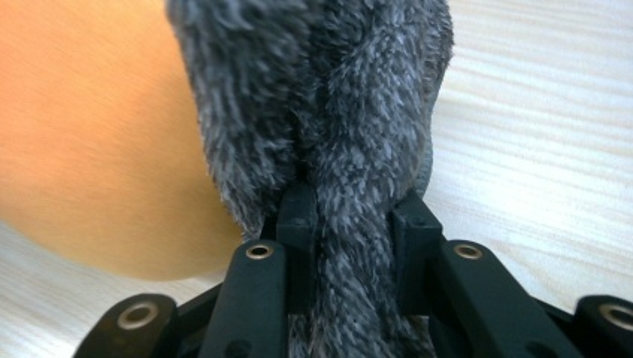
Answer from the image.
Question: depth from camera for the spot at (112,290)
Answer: 151 millimeters.

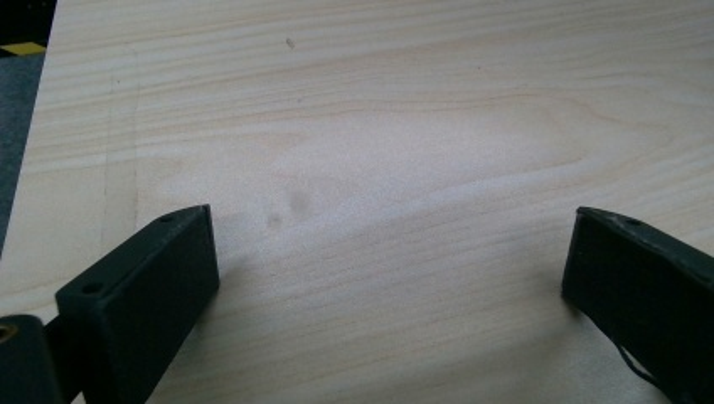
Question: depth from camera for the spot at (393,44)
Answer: 140 millimeters.

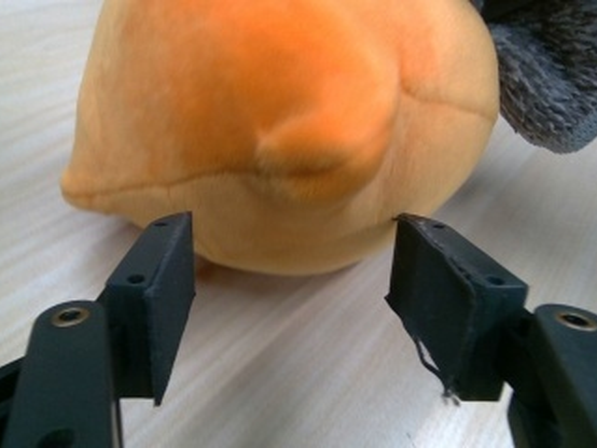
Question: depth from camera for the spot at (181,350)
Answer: 134 millimeters.

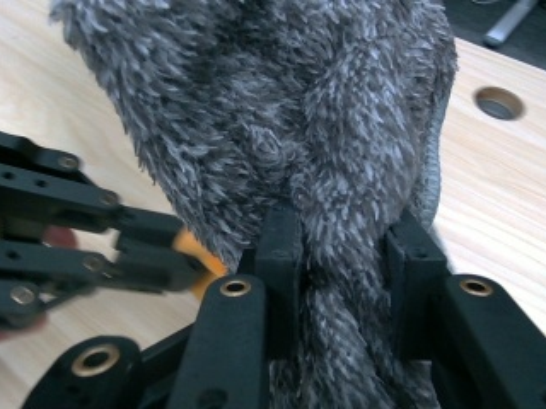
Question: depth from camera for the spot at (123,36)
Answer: 85 millimeters.

